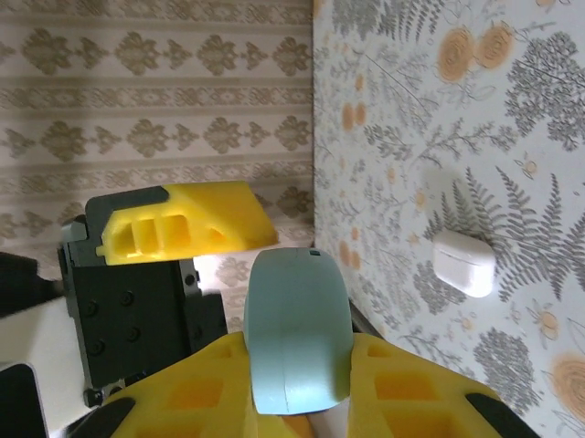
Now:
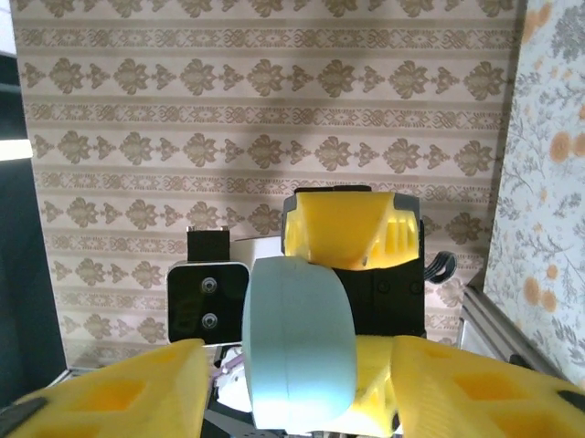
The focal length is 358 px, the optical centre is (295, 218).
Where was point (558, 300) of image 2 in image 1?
[360, 258]
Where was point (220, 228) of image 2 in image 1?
[22, 237]
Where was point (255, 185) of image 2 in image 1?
[59, 182]
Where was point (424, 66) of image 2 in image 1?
[231, 40]
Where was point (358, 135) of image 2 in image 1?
[173, 116]
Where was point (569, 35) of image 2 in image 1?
[341, 11]
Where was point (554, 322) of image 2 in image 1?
[360, 278]
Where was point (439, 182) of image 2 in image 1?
[264, 160]
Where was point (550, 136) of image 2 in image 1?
[340, 107]
